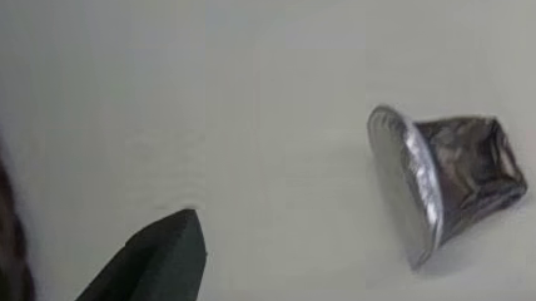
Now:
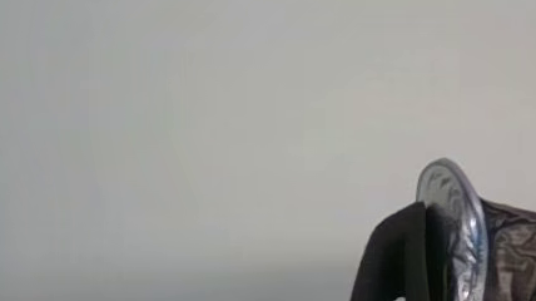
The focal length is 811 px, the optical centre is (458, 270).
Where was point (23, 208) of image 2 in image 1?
[192, 29]
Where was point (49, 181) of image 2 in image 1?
out of view
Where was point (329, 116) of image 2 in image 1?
out of view
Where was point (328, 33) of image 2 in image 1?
out of view
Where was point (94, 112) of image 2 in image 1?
out of view
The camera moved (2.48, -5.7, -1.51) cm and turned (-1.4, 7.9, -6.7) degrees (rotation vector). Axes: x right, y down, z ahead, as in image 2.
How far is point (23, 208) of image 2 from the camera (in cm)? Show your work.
Match in image 1: (192, 29)
Lens distortion: small
Without the rotation = (192, 29) rotated by (1.4, -7.9, 6.7) degrees = (93, -45)
Shift in y = -45 - 208 = -253 px
Pixels from centre = -45 - 270 = -315 px
Depth = (focal length * move down - pixels from centre * move ahead) / shift = (811 * (-5.7) - (-315) * (-1.51)) / (-253) = (-4622.7 - 475.65) / (-253) = -5098.35 / (-253) = 20.2 cm
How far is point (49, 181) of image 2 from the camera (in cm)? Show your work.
Match in image 1: out of view, so can't triangulate
Depth by eye: about 20.1 cm
